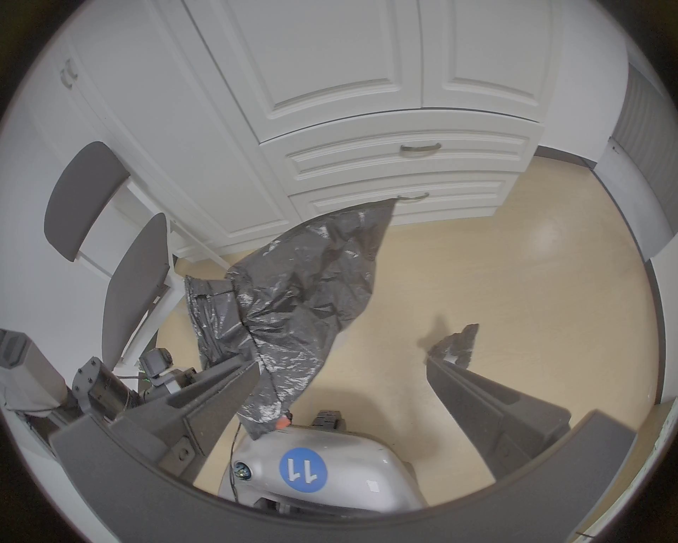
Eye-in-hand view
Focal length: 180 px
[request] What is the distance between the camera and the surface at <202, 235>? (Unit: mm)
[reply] 688 millimeters
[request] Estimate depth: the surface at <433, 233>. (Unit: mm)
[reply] 665 millimeters
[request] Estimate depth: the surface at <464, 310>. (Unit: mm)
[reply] 524 millimeters
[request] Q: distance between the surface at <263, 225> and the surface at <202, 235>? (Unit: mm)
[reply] 310 millimeters
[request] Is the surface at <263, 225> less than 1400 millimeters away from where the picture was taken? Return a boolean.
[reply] true
